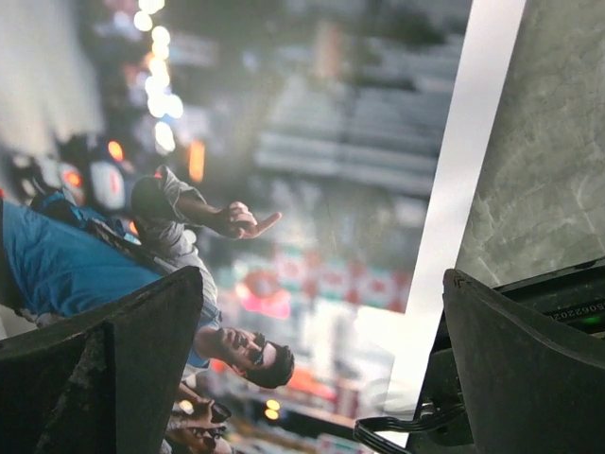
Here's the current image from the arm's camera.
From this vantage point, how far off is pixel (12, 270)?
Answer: About 27.6 cm.
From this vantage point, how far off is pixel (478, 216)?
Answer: About 17.9 cm.
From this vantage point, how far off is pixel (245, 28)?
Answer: About 17.3 cm.
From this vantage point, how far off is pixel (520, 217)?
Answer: About 17.4 cm.
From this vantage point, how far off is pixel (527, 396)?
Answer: About 7.9 cm.
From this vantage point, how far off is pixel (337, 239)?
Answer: About 20.3 cm.
